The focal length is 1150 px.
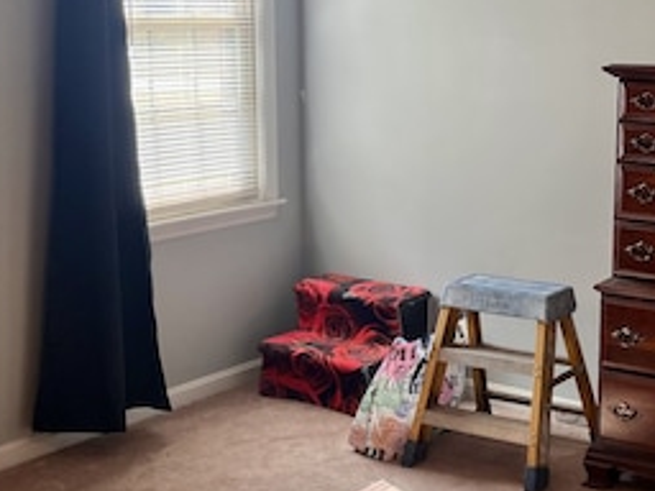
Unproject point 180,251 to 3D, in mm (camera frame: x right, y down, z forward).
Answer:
(-537, 20, 4360)

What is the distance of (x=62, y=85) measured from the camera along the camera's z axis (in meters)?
3.78

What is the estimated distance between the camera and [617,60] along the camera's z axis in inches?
152

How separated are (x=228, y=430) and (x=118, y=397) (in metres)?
0.42

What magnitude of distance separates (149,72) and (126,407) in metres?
1.18

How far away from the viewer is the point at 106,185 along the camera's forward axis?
12.5ft

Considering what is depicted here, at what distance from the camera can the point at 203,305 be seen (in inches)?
177

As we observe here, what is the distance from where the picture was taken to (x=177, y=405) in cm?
439

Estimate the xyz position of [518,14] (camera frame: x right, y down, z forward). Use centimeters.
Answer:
(69, -83, 408)

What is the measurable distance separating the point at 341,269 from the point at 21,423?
144 cm

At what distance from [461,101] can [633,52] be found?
0.71 m

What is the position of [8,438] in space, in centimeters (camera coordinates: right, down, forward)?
(-101, 61, 386)

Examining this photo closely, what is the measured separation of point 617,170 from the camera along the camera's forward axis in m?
3.40

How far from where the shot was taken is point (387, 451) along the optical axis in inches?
150

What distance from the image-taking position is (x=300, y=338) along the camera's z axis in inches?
177

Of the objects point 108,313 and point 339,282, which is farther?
point 339,282

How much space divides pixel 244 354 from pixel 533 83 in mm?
1594

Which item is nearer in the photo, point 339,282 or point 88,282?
point 88,282

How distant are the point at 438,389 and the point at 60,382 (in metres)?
1.23

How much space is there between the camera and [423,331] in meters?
4.44
